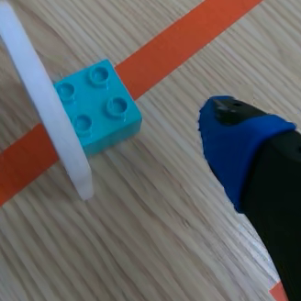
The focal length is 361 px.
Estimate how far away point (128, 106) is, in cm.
14.6
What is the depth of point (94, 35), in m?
0.187
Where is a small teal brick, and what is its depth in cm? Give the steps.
Position in the image: (100, 108)
Edges: (81, 70), (116, 141)
Size in pixels = √((116 - 81)² + (141 - 70)²) = 79 px
True size ≈ 3.4 cm
Distance from the camera = focal length · true size / size in pixels = 361 · 3.4 / 79 = 15.5 cm
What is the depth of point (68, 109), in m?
0.148
